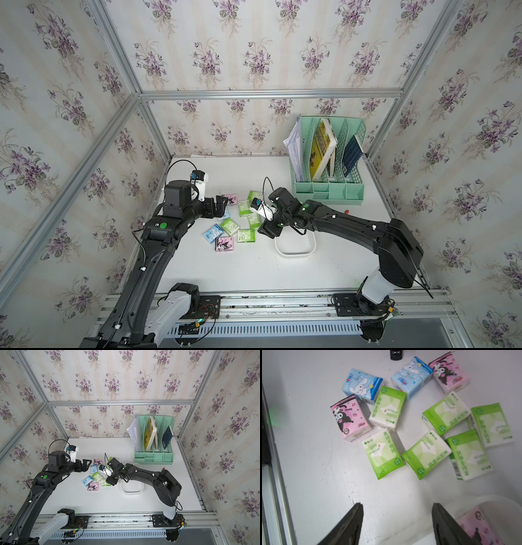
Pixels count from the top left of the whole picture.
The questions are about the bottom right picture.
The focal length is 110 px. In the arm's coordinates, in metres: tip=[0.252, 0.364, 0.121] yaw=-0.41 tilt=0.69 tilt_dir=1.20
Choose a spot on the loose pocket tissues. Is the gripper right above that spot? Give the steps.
Loose pocket tissues: pixel (426, 454)
Going straight down, the gripper lands at: (397, 490)
Error right in the image ~ 0.051 m
Error up in the image ~ 0.059 m
Image right, in the arm's axes = (cos(yaw), sin(yaw)) = (cos(-0.41), sin(-0.41)) = (0.917, -0.399)
Image up, in the arm's axes = (-sin(yaw), cos(yaw)) = (0.399, 0.917)
Move = error right * image right + error up * image up = 0.051 * (0.917, -0.399) + 0.059 * (0.399, 0.917) = (0.070, 0.034) m
New position = tip + move = (0.252, 0.364) + (0.070, 0.034) = (0.322, 0.398) m
Distance to move = sqrt(0.070**2 + 0.034**2) = 0.078 m
Lined up (within 0.02 m)? 0.078 >= 0.02, so no
